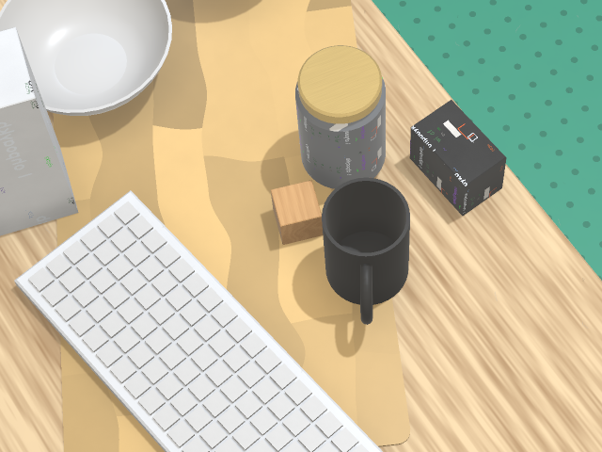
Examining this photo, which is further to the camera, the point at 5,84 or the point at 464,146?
the point at 464,146

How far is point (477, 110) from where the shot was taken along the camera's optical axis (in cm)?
220.6

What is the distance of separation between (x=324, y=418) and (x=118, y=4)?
456 millimetres

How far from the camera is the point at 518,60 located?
7.350 feet

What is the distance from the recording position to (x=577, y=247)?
2.102 m

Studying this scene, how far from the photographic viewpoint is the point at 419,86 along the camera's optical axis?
4.734 feet

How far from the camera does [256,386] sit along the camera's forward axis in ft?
4.263

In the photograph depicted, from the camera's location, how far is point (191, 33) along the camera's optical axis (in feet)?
4.854

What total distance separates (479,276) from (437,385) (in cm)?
10.7

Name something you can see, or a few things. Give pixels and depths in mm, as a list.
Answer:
- bowl (90, 49): 1472 mm
- block (297, 212): 1345 mm

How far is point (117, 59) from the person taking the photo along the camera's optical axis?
1.465 metres

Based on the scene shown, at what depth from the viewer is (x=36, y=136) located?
1.271 m

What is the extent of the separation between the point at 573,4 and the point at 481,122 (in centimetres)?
24.4

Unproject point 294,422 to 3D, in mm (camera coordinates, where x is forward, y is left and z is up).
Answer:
(1280, 5, -160)

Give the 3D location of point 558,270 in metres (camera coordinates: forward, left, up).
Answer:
(1.352, -0.222, -0.039)

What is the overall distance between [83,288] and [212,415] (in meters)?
0.163

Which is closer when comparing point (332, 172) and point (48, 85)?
point (332, 172)

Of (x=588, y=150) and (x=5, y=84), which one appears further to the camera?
(x=588, y=150)
